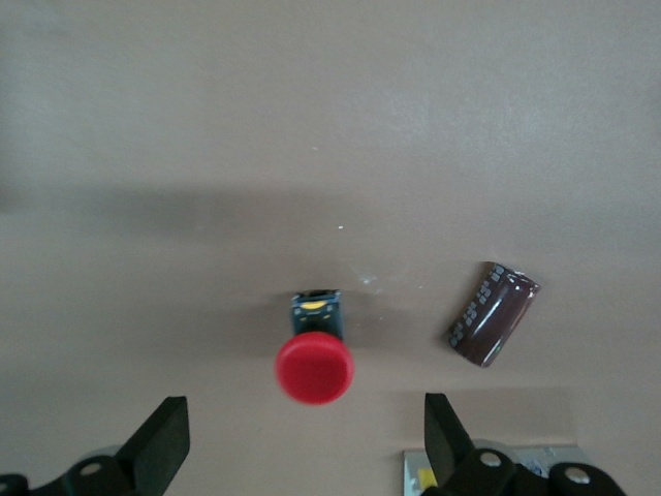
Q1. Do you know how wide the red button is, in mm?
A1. about 38 mm

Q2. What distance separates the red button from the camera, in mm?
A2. about 198 mm

